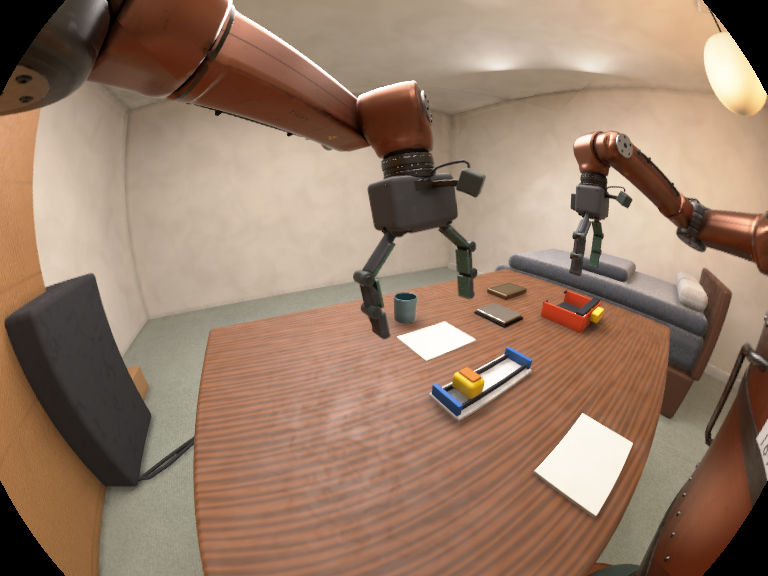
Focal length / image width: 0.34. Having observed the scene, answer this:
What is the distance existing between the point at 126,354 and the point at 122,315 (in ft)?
1.390

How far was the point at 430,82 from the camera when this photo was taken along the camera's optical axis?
2.443m

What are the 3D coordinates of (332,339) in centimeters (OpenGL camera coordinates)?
(-13.7, -13.7, -66.9)

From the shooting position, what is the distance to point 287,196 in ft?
9.498

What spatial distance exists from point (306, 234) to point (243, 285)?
104.0 centimetres

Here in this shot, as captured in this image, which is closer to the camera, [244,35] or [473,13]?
[244,35]

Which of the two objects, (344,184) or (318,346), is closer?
(318,346)

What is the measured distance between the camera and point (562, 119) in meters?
2.094

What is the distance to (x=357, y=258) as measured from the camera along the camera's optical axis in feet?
11.870

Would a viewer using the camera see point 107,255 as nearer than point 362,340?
No

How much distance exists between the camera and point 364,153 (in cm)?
319.5

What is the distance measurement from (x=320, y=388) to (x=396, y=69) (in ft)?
10.205

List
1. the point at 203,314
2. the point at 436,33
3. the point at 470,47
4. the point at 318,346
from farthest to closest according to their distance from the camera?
the point at 203,314
the point at 470,47
the point at 436,33
the point at 318,346

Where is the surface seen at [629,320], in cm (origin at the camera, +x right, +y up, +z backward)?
(94.7, -12.5, -67.3)

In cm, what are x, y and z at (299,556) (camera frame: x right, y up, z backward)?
(-9.8, -31.0, -17.1)

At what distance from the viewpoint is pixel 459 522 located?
0.219m

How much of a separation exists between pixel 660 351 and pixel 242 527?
1.091 m

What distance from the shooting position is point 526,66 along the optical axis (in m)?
1.657

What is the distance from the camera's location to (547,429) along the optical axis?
1.121 feet

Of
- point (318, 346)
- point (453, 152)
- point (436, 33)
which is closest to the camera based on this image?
point (318, 346)

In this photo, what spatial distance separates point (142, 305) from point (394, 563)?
12.037 ft

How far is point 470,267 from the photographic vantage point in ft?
1.169

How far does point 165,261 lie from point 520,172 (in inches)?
182.24
